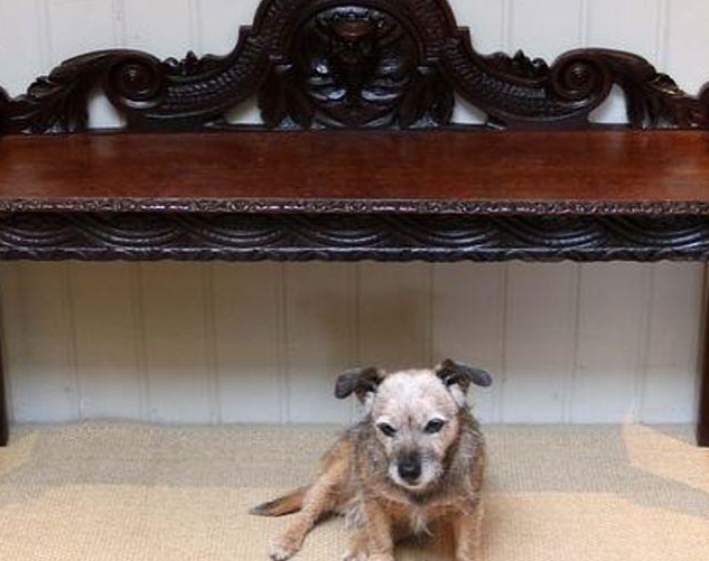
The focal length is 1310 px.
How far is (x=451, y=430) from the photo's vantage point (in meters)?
2.33

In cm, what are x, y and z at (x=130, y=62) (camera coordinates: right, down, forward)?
(-47, -46, 275)

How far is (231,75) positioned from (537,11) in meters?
0.66

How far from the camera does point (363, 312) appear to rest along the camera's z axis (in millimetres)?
2992

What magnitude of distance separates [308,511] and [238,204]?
2.16ft

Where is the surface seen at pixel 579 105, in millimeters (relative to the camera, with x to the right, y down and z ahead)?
(470, -365, 2739)

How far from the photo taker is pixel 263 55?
8.96ft

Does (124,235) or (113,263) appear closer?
(124,235)

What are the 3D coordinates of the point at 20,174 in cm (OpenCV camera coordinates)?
(-64, -21, 254)

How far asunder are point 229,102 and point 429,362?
0.76m

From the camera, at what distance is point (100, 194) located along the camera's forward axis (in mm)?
2413

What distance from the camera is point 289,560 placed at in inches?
99.1

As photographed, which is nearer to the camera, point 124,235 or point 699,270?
point 124,235

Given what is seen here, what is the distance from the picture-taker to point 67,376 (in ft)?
10.1

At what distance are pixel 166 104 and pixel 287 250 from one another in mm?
557

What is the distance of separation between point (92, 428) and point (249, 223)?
89 cm

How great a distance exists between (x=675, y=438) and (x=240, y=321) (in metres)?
1.03

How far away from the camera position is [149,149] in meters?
2.68

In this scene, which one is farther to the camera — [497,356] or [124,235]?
[497,356]

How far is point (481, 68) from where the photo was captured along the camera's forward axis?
273 centimetres

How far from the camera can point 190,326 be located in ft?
9.91
